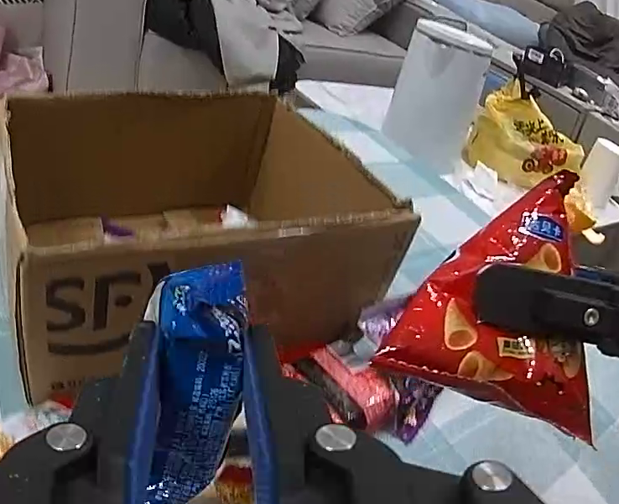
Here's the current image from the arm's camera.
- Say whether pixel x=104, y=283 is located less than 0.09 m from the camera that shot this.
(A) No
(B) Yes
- A
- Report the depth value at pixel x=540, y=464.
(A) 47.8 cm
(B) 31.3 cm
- B
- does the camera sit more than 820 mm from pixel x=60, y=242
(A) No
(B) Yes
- A
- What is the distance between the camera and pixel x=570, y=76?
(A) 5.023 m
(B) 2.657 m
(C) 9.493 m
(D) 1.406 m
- D
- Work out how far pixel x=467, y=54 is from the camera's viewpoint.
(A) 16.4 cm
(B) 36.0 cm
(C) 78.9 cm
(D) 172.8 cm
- C
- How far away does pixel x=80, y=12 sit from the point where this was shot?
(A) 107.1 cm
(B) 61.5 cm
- A
